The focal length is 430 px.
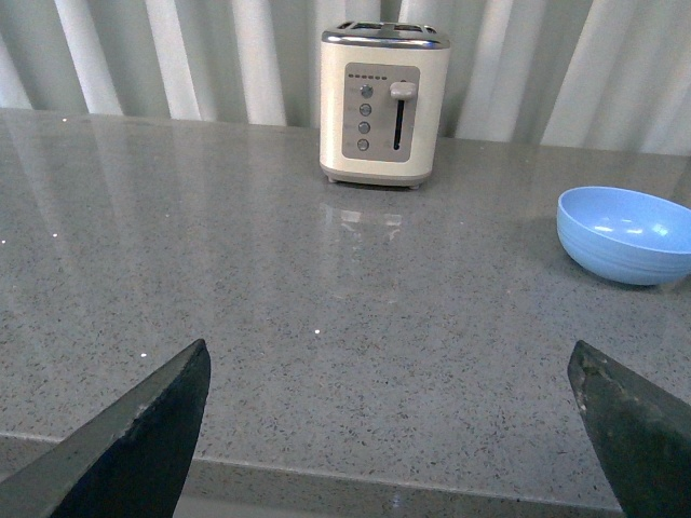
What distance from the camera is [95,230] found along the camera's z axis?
18.28 inches

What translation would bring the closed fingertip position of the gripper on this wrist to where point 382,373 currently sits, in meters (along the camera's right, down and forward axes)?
(0.017, 0.053, 0.195)

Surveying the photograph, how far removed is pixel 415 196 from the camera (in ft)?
1.86

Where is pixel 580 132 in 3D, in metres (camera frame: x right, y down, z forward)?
(0.426, -0.241, 0.774)

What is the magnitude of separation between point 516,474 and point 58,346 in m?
0.32

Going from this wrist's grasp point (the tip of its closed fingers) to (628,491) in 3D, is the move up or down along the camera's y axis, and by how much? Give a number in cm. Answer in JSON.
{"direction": "down", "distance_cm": 2.2}

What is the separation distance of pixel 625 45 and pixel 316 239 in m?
0.63

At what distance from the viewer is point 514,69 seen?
2.360 ft

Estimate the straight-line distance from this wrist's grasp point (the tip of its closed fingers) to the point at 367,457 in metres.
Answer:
0.17

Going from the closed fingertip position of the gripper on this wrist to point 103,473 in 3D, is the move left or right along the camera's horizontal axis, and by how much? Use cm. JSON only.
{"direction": "left", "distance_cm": 4.4}

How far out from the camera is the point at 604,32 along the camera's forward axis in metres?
0.68

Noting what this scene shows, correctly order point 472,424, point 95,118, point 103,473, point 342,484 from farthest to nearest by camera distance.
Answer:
point 95,118 > point 472,424 > point 342,484 > point 103,473

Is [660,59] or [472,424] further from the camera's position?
[660,59]

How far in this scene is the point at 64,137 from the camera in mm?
745

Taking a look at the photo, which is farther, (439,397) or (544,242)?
(544,242)

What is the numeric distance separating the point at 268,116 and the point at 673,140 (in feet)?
2.43

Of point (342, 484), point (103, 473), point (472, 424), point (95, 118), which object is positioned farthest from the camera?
point (95, 118)

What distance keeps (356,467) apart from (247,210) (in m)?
0.35

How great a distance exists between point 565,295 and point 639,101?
56.3cm

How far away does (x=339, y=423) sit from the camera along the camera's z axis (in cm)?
26.1

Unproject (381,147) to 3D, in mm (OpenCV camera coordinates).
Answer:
(45, -146, 533)

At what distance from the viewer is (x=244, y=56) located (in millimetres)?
755

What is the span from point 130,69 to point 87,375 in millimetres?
731

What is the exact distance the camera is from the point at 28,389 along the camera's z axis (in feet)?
0.91

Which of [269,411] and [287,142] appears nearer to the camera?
[269,411]

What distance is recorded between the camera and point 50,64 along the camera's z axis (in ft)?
2.73

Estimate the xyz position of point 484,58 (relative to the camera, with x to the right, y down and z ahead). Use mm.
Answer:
(230, -342, 707)
